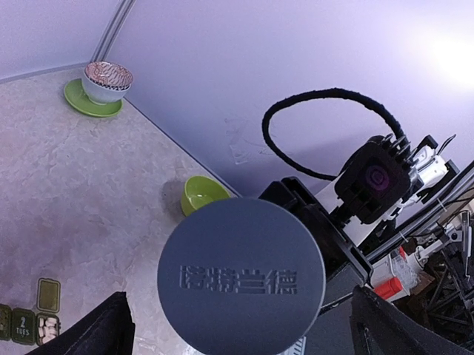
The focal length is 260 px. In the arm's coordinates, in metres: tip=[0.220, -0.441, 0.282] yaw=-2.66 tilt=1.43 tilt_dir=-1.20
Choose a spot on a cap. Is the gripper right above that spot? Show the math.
Cap: at (241, 277)
Where the gripper would land: (241, 307)
Gap right in the image ≈ -0.020 m
Gap up in the image ≈ -0.005 m (as if seen from straight overhead; perspective puts the point's pixel above the landing spot)
Image right, in the arm's axes = (cos(yaw), sin(yaw)) = (cos(-2.66), sin(-2.66)) = (-0.886, -0.463)
Image up, in the arm's axes = (-sin(yaw), cos(yaw)) = (0.463, -0.886)
Move = gap right * image right + gap up * image up = -0.020 * (-0.886, -0.463) + (-0.005) * (0.463, -0.886) = (0.015, 0.014) m
New position = tip + move = (0.220, -0.441) + (0.015, 0.014) = (0.235, -0.427) m
Distance to move = sqrt(0.015^2 + 0.014^2) = 0.021 m
Lined up (within 0.02 m)? 0.021 >= 0.02, so no
